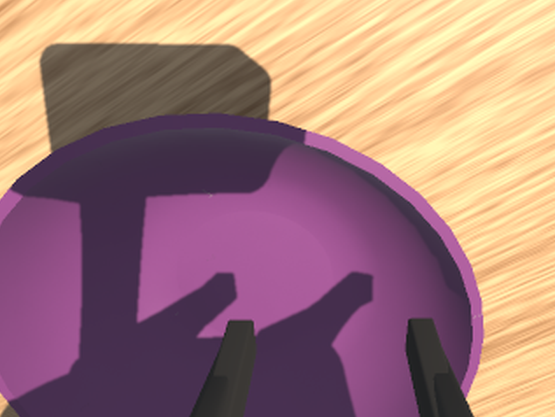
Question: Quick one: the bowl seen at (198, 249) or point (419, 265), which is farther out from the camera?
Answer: The bowl seen at (198, 249).

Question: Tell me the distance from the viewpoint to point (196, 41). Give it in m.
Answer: Approximately 0.130 meters.

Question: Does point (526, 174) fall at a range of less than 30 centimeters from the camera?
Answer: Yes.

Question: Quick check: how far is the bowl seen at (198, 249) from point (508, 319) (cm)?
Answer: Approximately 12.2 centimeters.

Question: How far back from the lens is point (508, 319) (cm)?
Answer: Approximately 16.0 centimeters.

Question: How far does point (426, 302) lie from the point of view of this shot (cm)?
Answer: Approximately 13.0 centimeters.

